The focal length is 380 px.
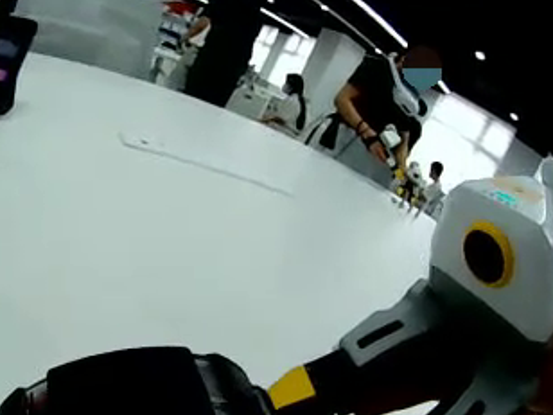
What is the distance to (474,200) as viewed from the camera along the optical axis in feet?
0.475

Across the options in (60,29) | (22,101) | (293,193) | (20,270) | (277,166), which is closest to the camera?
(20,270)

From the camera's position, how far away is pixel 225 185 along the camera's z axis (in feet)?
1.664

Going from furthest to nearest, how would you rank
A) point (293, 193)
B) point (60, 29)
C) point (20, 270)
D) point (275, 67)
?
point (275, 67) → point (60, 29) → point (293, 193) → point (20, 270)

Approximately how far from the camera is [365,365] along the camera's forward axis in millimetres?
163

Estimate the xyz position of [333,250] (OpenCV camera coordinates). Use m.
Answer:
(0.078, 0.055, 0.513)

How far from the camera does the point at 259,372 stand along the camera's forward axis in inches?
8.90

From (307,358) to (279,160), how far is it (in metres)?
0.626

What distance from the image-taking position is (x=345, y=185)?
106.5cm

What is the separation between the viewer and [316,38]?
248.38 inches

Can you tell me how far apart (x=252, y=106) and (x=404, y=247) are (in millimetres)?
3022

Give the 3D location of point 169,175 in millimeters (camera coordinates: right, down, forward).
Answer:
(-126, -40, 442)

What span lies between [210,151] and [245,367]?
459 millimetres

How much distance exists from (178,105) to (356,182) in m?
0.632

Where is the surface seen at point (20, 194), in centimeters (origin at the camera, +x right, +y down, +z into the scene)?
(-19.7, -1.6, 25.0)

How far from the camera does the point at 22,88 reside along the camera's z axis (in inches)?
19.24

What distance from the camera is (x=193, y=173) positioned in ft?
1.599

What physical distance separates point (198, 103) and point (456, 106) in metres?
5.987

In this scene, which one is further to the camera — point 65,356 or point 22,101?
point 22,101

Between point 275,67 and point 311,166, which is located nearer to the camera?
point 311,166

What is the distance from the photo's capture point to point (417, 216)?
1.491 meters

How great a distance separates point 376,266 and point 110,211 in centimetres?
40.3
